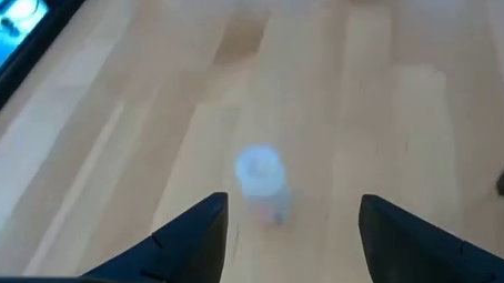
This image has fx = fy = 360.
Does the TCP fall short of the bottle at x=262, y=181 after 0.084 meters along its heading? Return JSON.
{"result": true}
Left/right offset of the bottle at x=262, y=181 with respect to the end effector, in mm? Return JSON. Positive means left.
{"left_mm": 11}
